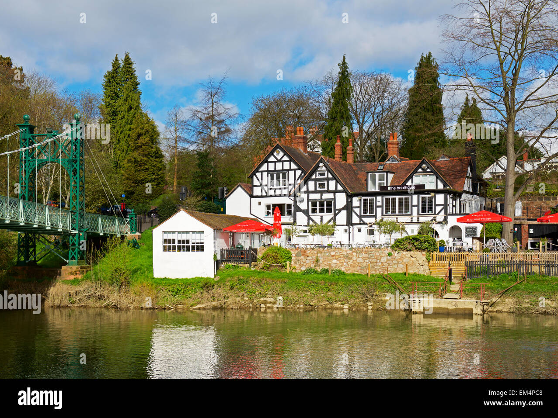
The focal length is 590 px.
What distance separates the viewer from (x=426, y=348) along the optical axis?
21.8m

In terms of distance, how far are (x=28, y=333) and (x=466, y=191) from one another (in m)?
33.4

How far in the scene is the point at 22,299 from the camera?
1395 inches

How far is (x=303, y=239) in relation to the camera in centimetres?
4693

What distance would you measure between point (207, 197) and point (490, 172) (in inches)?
1393

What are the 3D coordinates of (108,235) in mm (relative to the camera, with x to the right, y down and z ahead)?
(-12028, 1849, 41621)

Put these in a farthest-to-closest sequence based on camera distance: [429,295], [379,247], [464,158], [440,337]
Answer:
[464,158]
[379,247]
[429,295]
[440,337]

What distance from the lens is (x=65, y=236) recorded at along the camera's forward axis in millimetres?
39219

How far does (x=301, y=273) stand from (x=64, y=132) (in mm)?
16594

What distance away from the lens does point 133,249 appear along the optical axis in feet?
132

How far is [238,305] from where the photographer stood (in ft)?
109

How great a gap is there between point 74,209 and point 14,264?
20.1 feet

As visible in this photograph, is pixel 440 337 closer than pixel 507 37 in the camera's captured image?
Yes

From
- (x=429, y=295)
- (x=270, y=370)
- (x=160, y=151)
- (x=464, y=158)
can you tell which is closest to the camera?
(x=270, y=370)

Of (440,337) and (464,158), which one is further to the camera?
(464,158)

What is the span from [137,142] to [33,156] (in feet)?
59.6

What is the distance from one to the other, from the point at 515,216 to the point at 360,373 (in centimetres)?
3572

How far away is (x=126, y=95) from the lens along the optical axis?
5975 cm

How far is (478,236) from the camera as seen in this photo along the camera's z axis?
145 feet

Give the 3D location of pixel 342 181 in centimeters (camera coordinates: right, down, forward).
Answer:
(502, -214, 4655)

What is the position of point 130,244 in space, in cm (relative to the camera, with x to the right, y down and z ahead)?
(-1029, 249, 4096)

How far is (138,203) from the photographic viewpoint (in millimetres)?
54248
